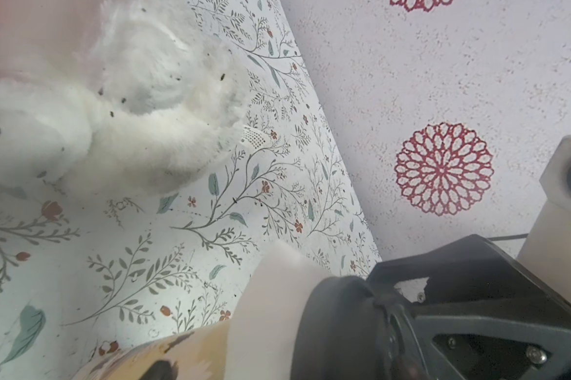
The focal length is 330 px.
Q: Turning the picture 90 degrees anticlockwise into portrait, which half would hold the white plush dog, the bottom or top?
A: bottom
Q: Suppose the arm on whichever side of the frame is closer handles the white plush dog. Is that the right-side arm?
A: no
